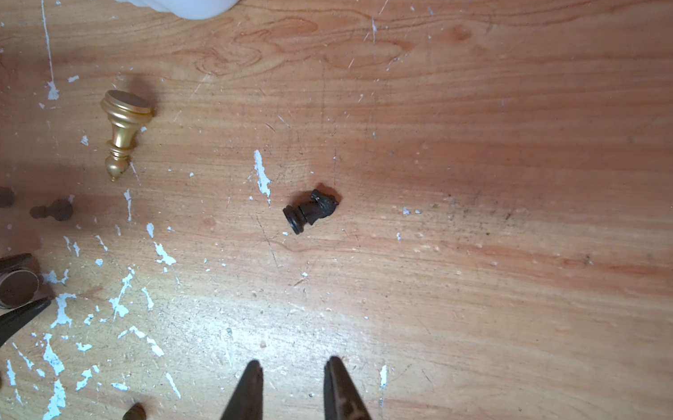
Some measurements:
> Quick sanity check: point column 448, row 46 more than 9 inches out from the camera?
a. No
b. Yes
a
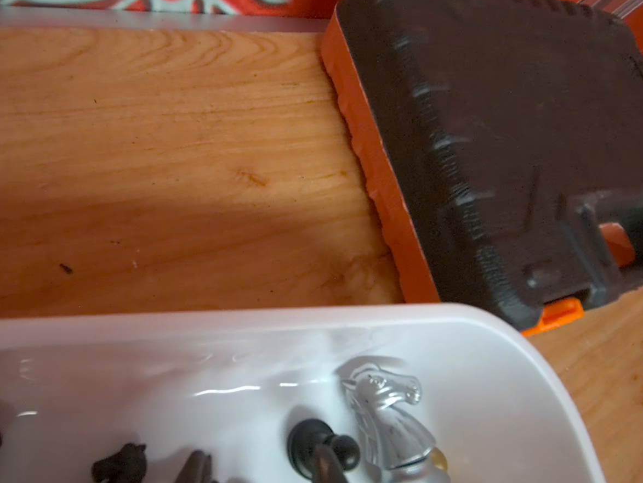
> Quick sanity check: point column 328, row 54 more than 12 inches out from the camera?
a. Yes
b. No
b
